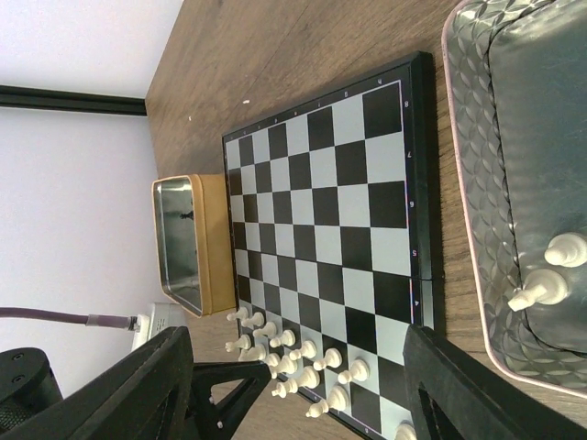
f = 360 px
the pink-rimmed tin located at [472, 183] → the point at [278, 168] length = 8 inches
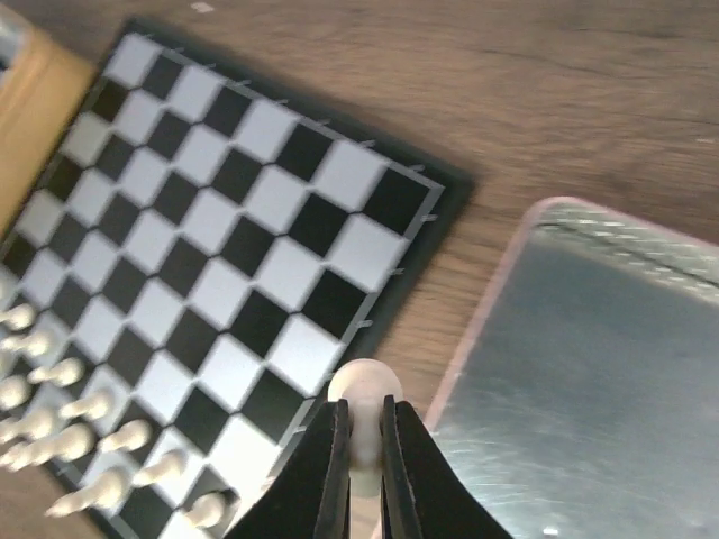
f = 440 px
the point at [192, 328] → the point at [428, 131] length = 7 inches
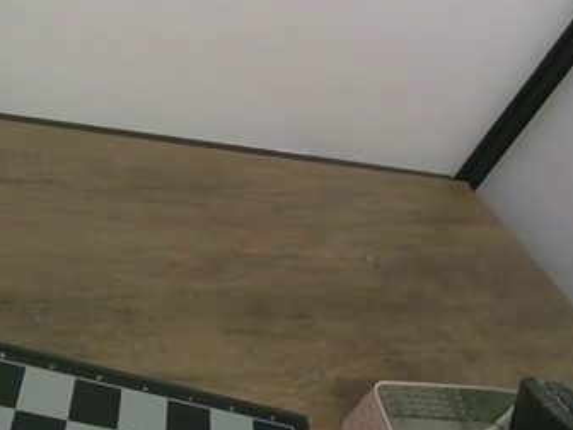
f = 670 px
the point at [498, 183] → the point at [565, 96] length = 6 inches
